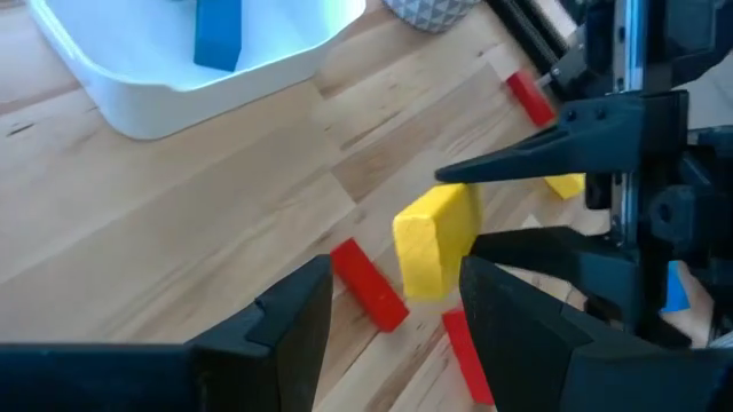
Based on the image, should the gripper go left or right to retreat from the white bin at (120, 40)?
right
Which should be considered farther from the gripper's fingertips, the yellow block at (447, 207) or the red bar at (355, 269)?
the red bar
Based on this camera view, which vertical direction (down or up) decreases the gripper's distance from the white bin at (120, 40)?
up
If the white bin at (120, 40) were pushed to the yellow block at (447, 207), would it move closer to the viewer or farther from the viewer?
closer
